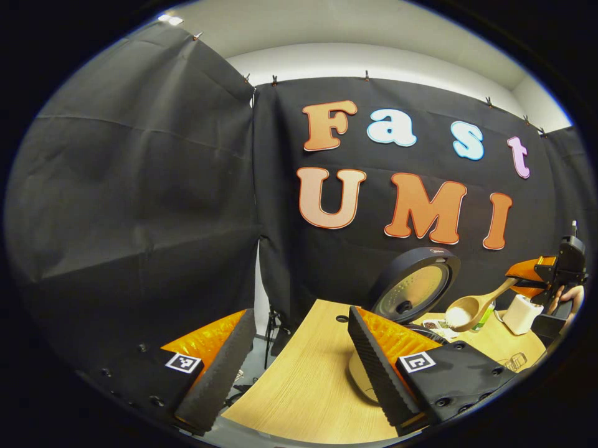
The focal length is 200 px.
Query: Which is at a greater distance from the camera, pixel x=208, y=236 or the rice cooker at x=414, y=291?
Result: pixel x=208, y=236
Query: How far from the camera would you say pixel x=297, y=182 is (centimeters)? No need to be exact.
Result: 99 centimetres
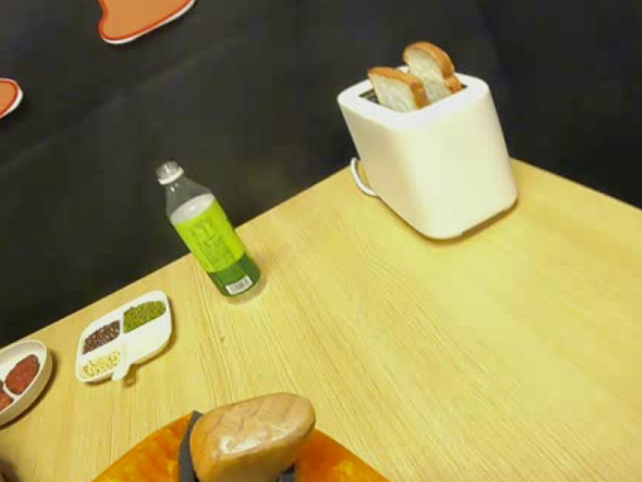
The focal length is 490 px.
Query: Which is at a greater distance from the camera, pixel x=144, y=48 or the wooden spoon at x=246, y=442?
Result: pixel x=144, y=48
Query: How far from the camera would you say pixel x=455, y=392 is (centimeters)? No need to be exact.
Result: 35 centimetres
